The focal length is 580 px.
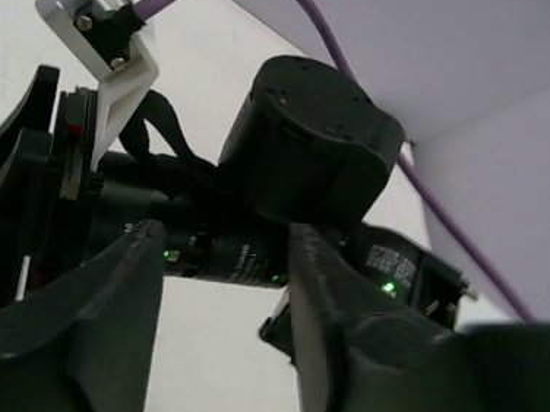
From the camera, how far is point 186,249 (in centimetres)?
26.2

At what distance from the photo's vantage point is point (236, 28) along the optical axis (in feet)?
2.535

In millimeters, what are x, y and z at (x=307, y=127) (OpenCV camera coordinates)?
(13, -30, 221)

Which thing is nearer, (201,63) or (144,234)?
(144,234)

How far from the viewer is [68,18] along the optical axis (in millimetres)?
198

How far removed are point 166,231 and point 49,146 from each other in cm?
6.5

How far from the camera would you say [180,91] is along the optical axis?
2.098 feet

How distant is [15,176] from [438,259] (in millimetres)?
209

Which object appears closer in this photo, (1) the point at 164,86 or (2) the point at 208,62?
(1) the point at 164,86

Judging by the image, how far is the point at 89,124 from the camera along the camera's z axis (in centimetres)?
23.0

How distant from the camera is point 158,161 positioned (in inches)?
10.46

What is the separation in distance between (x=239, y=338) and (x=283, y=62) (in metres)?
0.389

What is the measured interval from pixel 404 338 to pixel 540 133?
39.86 inches

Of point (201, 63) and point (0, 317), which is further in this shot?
point (201, 63)

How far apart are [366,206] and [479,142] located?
88.2 centimetres

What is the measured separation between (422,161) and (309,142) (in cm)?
94.4

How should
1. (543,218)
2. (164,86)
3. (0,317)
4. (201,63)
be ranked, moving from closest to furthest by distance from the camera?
(0,317) → (164,86) → (201,63) → (543,218)

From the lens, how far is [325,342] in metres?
0.086

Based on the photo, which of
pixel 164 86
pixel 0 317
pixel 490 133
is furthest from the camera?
pixel 490 133

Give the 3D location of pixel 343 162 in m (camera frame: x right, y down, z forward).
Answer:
(0.027, -0.018, 0.233)

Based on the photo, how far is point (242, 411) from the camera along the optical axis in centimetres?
55.0

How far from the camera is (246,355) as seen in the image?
577 mm

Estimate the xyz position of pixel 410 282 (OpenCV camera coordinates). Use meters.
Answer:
(0.066, 0.037, 0.288)
